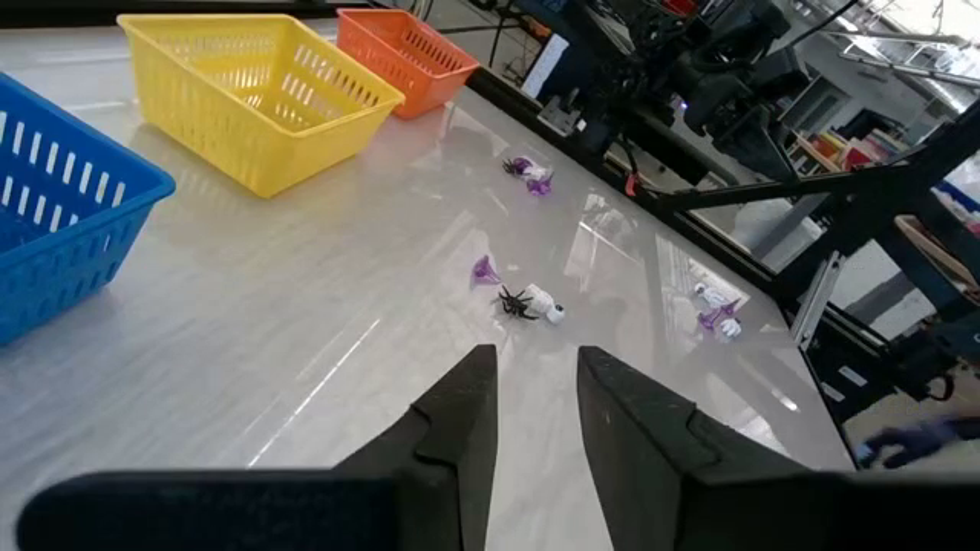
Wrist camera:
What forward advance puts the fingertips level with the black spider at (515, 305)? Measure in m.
~0.236 metres

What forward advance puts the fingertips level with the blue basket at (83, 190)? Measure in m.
~0.103 metres

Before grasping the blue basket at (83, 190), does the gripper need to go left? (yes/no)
yes

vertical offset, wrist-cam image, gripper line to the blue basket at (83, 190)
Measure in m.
up by 0.022 metres

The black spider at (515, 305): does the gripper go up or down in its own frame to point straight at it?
down

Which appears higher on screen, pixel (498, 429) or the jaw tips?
the jaw tips

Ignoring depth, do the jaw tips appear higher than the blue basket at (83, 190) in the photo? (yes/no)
no

